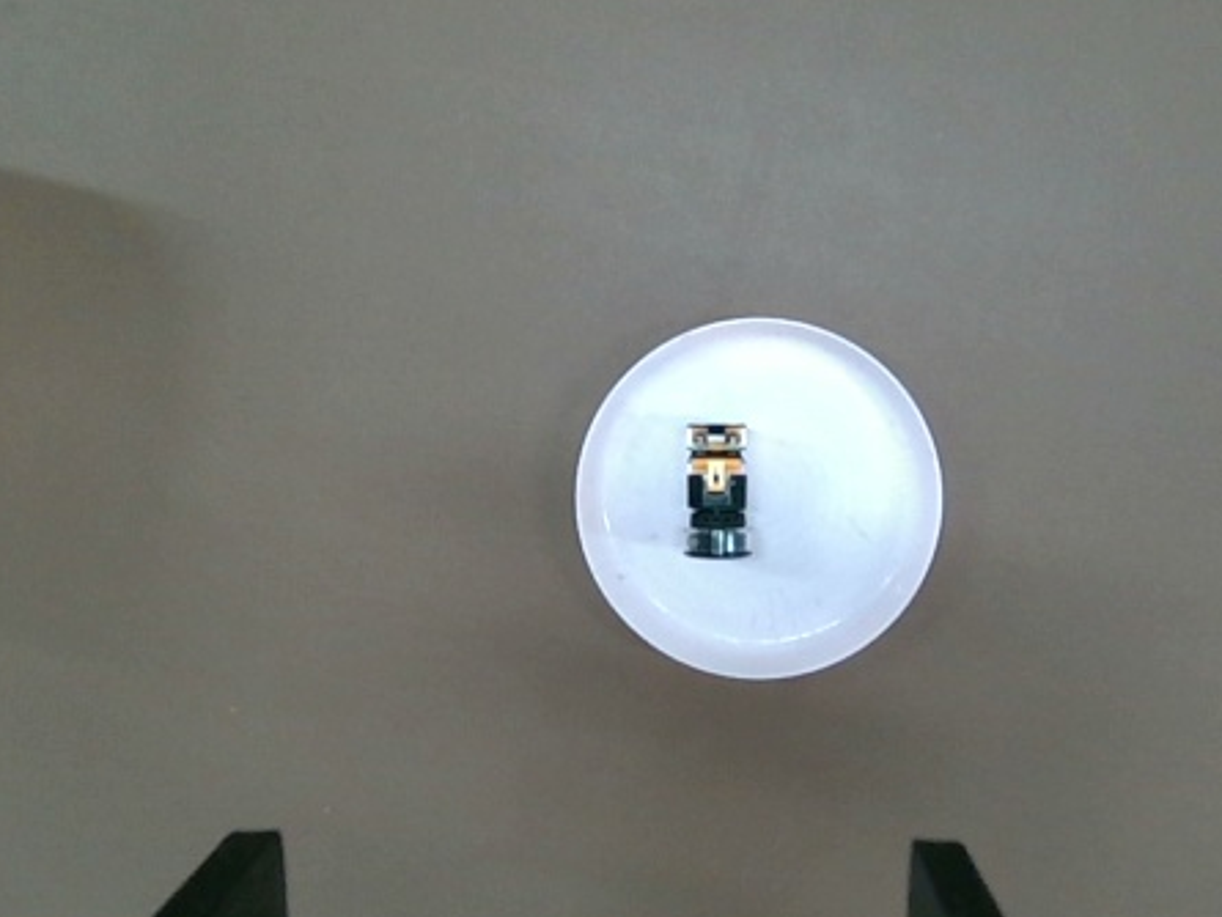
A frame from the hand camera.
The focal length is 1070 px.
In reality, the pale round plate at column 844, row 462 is 18.6 centimetres wide.
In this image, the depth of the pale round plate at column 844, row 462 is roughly 54.7 centimetres.
